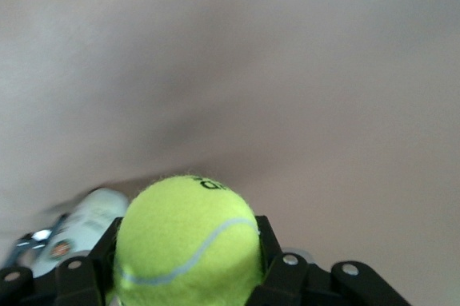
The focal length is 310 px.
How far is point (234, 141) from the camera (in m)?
0.389
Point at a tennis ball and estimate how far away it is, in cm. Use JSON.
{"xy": [188, 237], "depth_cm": 12.3}
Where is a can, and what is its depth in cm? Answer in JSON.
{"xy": [82, 228], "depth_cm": 36.8}
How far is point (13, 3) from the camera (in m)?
0.341
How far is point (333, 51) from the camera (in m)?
0.325
